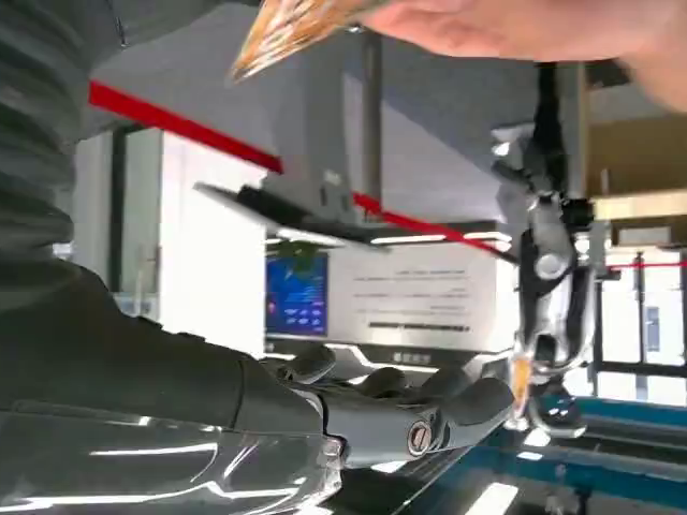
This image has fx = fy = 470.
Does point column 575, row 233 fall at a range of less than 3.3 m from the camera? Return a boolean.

True

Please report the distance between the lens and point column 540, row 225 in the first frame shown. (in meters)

1.52

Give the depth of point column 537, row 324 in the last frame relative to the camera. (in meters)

1.51

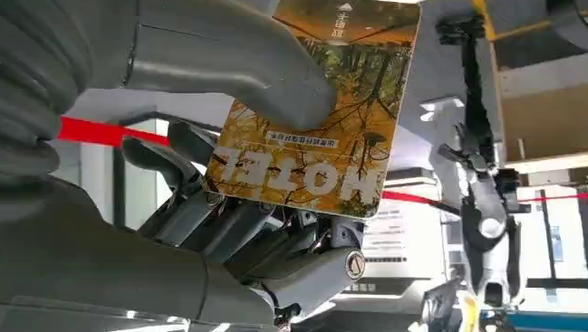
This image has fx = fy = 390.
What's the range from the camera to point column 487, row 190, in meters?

1.61

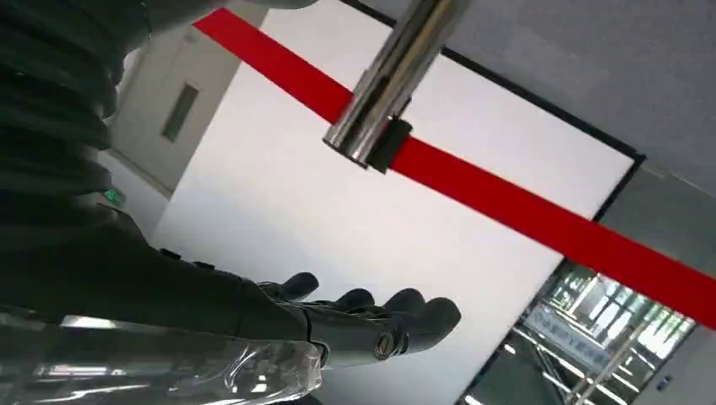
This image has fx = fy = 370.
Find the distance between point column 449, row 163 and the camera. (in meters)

0.42

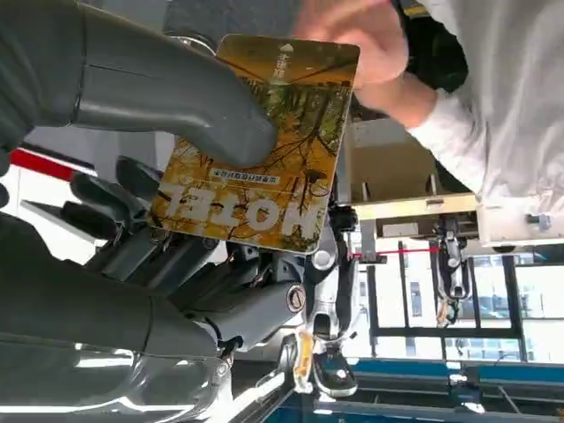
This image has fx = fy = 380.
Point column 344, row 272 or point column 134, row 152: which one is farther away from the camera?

point column 344, row 272

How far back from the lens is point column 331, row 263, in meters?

1.63

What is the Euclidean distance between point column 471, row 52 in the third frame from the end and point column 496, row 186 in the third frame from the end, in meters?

0.75

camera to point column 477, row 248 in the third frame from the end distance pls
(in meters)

1.62

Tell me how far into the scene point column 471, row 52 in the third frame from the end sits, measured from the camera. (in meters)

1.97

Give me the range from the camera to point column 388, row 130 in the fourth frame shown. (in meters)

2.85

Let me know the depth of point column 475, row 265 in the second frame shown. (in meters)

1.66

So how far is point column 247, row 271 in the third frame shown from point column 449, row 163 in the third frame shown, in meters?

3.20

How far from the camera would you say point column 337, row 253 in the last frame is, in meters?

1.67

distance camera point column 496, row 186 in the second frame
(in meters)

1.68

